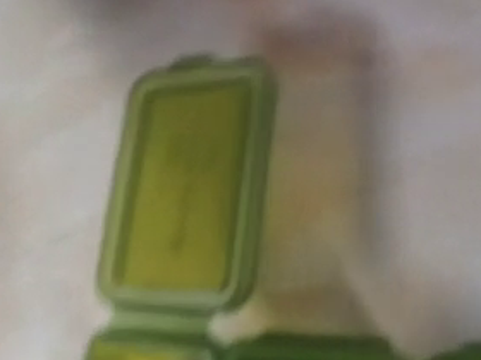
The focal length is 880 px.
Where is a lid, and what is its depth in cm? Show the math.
Position in the image: (184, 216)
Edges: (172, 317), (202, 60)
Apparent size = √((202 − 172)² + (317 − 60)²) = 259 px
True size ≈ 4.2 cm
Distance = focal length × true size ÷ apparent size = 880 × 4.2 ÷ 259 = 14.3 cm
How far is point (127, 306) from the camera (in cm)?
13.3
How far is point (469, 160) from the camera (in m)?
0.133
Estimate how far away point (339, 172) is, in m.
0.145
